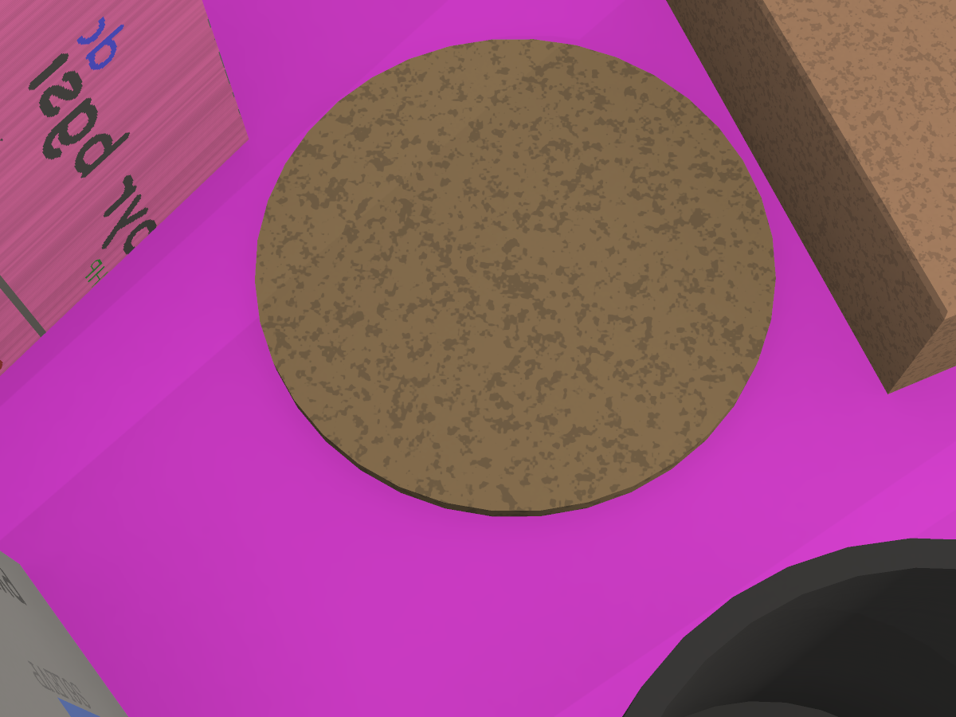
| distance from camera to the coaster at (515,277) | 25.9 centimeters |
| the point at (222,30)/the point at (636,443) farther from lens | The point at (222,30) |
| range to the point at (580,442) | 24.7 centimeters |
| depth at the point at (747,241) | 26.1 centimeters |
